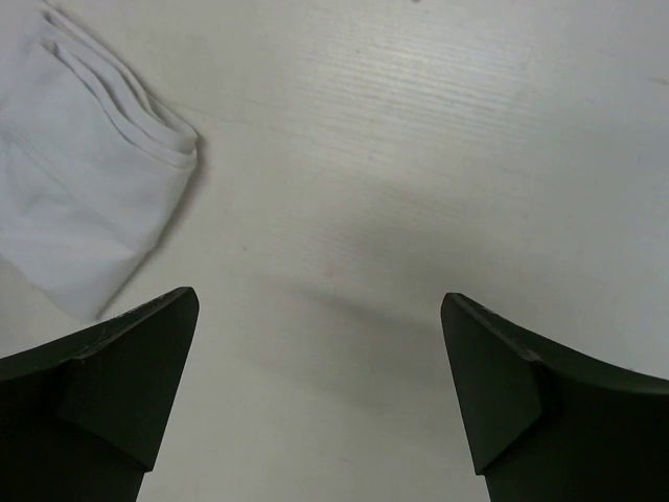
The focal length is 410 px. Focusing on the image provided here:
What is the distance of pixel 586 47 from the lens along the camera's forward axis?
0.227 meters

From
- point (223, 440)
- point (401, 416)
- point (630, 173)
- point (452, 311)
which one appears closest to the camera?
point (452, 311)

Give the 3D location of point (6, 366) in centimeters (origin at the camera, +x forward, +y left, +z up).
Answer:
(7.9, 6.4, -2.1)

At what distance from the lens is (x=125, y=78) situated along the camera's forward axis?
29.4cm

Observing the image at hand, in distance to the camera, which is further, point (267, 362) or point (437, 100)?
point (267, 362)

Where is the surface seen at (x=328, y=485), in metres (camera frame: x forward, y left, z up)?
(0.324, 0.005, -0.182)

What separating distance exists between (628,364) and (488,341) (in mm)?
211

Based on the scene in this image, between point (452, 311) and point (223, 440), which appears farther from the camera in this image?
point (223, 440)

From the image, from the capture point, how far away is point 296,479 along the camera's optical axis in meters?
0.330

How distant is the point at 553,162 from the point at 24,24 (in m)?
0.385

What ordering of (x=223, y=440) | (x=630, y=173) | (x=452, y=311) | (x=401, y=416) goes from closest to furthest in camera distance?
(x=452, y=311)
(x=630, y=173)
(x=401, y=416)
(x=223, y=440)

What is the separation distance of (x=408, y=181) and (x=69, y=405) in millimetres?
223

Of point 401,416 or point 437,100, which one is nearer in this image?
point 437,100

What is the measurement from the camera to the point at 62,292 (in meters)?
0.343

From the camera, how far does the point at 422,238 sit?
0.880 feet

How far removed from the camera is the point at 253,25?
0.875ft

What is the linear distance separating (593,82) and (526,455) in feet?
0.745

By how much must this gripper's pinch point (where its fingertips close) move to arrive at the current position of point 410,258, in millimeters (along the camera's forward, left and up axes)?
(123, -56, 16)

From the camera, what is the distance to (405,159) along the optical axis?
26.1 centimetres

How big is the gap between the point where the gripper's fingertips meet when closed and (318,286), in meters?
0.143

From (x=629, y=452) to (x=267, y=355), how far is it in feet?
0.901

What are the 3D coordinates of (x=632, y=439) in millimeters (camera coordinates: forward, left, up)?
(57, -42, -26)

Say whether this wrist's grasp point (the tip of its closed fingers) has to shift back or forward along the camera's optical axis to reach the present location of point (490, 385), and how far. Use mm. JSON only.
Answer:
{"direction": "back", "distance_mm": 44}

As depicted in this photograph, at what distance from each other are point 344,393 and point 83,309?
231mm

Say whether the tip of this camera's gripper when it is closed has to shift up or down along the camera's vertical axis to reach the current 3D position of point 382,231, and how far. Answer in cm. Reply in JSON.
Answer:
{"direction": "up", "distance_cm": 3.4}

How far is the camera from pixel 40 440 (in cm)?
7.2

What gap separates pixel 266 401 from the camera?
32.1 centimetres
